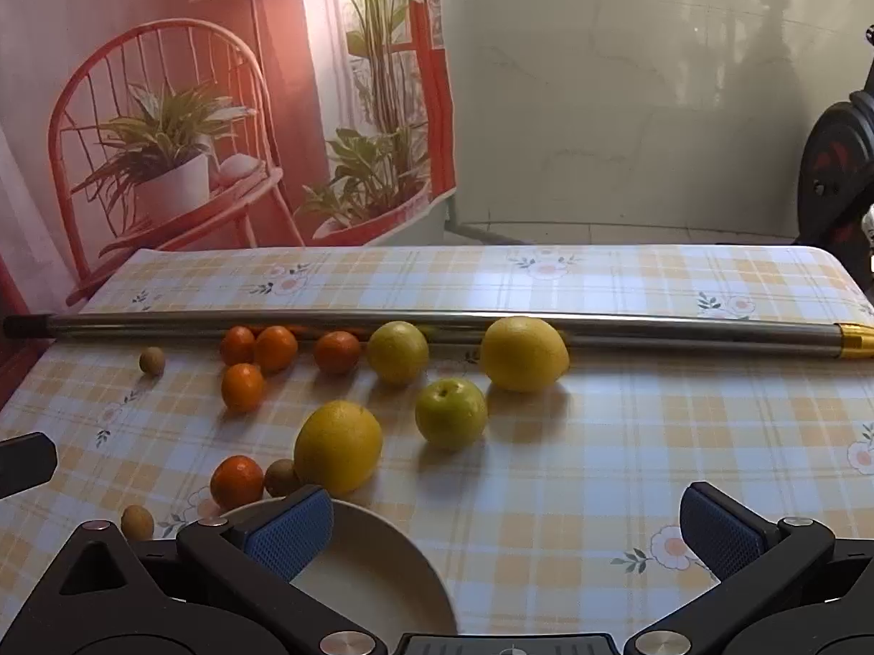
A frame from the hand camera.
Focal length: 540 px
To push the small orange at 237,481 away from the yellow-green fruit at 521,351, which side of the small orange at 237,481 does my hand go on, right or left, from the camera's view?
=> Right.
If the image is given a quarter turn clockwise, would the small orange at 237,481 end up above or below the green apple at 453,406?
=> Above.
